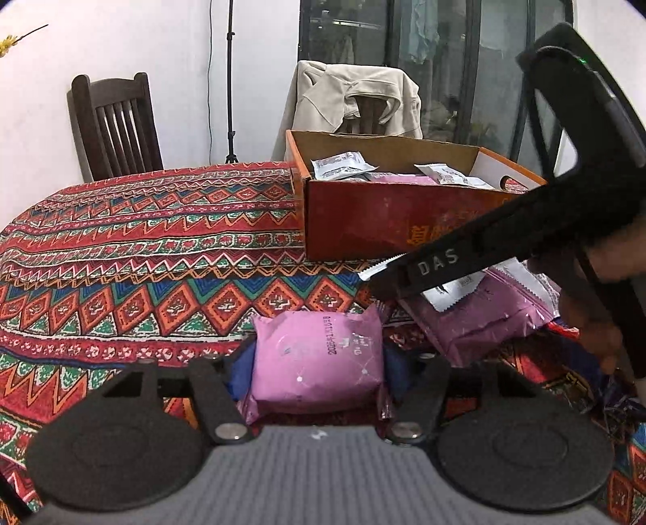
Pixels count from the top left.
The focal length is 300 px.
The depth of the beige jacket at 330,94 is 38.7 inches.
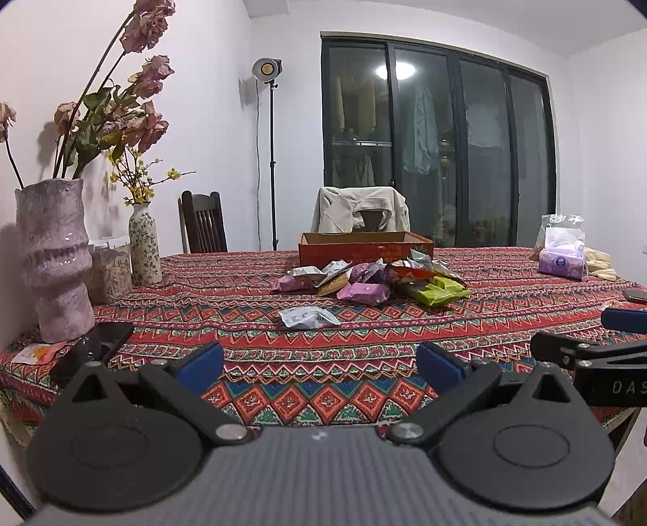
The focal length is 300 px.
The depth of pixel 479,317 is 16.4 inches.
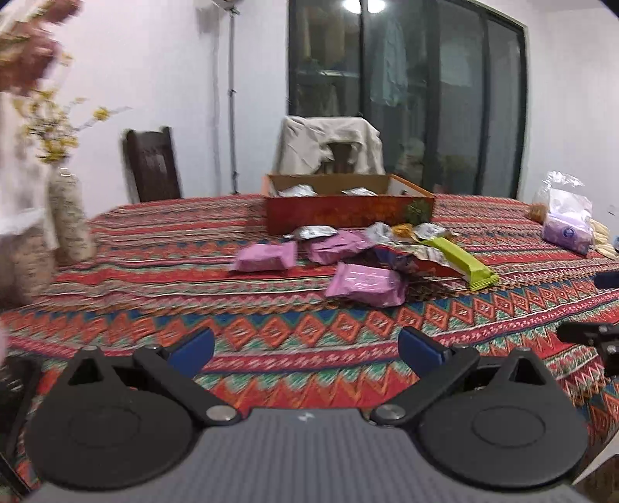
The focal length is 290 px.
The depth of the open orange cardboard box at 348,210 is 19.9 inches.
